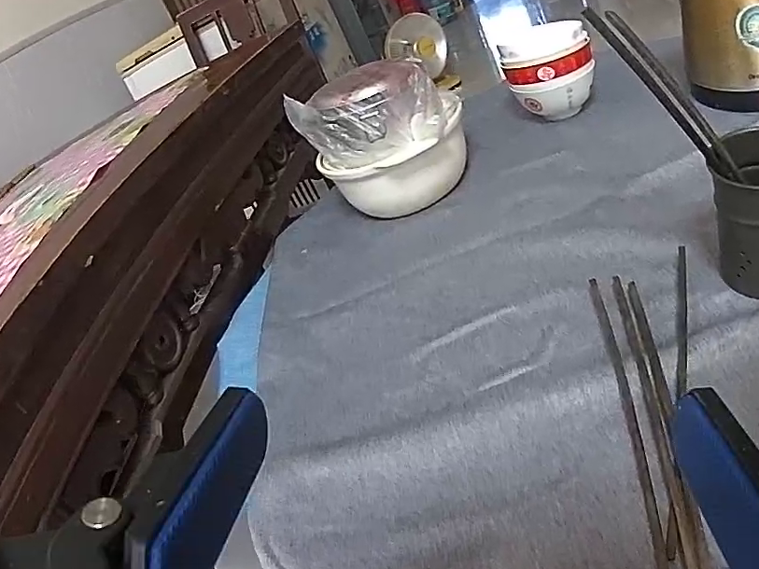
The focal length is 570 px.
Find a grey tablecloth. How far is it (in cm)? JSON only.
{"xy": [467, 365], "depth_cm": 43.1}
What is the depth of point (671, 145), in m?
0.576
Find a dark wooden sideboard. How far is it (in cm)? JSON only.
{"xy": [93, 253], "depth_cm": 42.9}
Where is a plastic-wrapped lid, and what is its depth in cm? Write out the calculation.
Position in the image: (392, 150)
Endpoints: (309, 142), (435, 88)
Size in the image = sqrt((435 - 309)^2 + (142 - 88)^2) = 137 px
True size: about 15.0 cm
Depth = focal length * true size / size in the image = 570 * 15.0 / 137 = 62.4 cm
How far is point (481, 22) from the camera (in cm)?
376.6
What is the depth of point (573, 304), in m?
0.444
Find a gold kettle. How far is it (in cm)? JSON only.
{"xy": [741, 20], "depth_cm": 52.6}
